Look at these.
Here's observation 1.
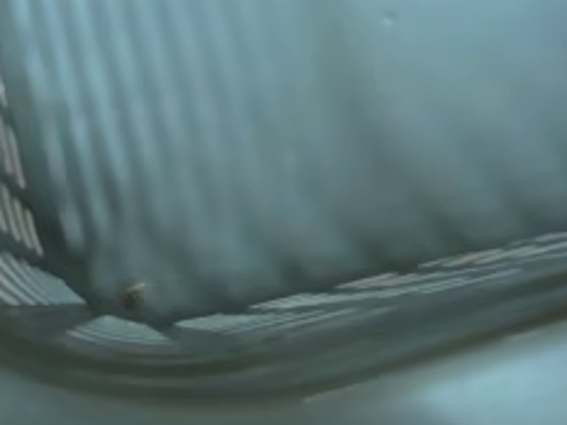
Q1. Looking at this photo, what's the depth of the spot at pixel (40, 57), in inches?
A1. 13.5 inches

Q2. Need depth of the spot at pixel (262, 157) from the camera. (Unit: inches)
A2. 14.0 inches

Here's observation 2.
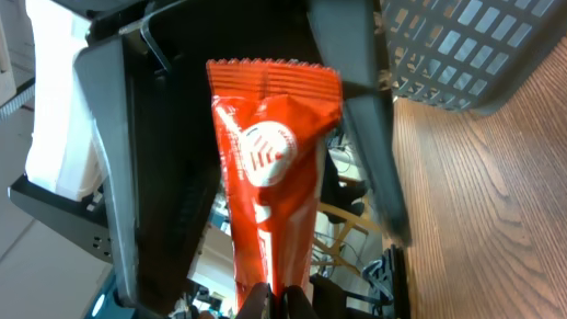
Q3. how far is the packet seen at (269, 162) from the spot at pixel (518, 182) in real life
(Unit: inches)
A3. 16.3 inches

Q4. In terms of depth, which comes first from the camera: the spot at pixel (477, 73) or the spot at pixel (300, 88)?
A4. The spot at pixel (300, 88)

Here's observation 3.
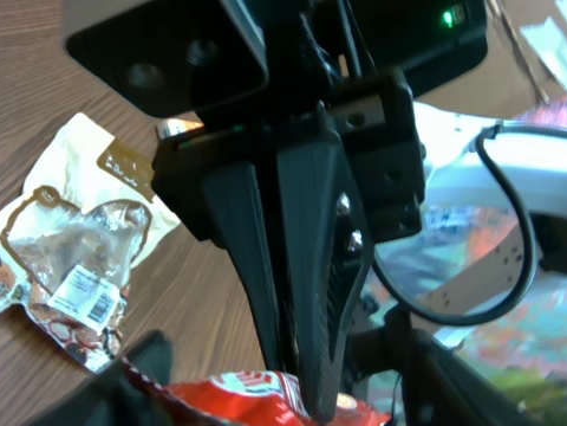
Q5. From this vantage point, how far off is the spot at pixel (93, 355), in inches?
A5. 12.3 inches

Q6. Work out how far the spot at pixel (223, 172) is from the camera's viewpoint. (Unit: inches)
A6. 4.8 inches

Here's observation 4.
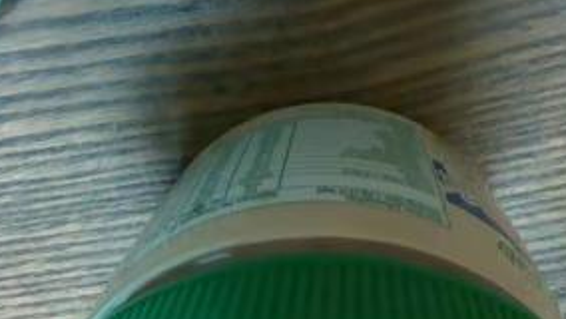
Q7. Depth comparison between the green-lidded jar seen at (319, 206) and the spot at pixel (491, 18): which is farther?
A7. The spot at pixel (491, 18)

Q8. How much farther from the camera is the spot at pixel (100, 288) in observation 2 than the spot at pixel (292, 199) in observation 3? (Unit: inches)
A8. 164.9 inches

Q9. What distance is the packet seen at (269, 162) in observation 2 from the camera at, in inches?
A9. 3.1 inches

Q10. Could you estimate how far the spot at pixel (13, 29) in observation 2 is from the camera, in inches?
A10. 121.5 inches

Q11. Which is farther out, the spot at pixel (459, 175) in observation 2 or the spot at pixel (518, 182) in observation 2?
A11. The spot at pixel (459, 175) in observation 2

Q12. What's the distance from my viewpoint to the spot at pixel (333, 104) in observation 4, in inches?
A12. 4.8 inches

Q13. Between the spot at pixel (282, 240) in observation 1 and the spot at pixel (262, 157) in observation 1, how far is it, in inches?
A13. 1.5 inches

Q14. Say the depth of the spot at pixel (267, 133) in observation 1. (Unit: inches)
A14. 14.1 inches

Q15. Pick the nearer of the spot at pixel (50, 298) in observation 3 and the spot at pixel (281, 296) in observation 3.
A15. The spot at pixel (281, 296) in observation 3

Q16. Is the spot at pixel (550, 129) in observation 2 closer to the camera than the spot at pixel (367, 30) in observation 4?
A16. No

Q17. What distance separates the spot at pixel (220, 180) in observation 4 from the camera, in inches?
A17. 3.7 inches

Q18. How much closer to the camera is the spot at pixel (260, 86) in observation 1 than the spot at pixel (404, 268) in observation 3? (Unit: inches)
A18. 28.1 inches

